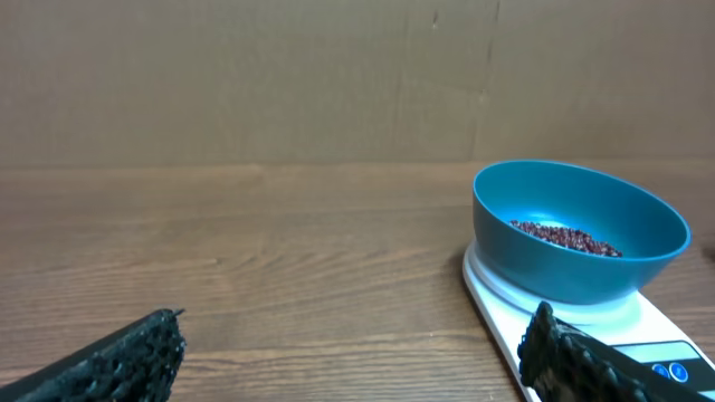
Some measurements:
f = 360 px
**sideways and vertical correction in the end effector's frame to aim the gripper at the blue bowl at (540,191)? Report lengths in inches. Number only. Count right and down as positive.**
(7.7, 3.5)

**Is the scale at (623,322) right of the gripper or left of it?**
right

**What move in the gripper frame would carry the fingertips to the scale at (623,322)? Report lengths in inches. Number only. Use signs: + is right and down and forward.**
(8.7, 5.8, 6.0)

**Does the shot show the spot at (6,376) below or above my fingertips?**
Below

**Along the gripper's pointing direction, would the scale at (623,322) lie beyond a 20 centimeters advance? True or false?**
False

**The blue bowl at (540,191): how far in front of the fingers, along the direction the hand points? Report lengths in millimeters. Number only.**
286

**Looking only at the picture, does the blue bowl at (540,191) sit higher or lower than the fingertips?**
Higher

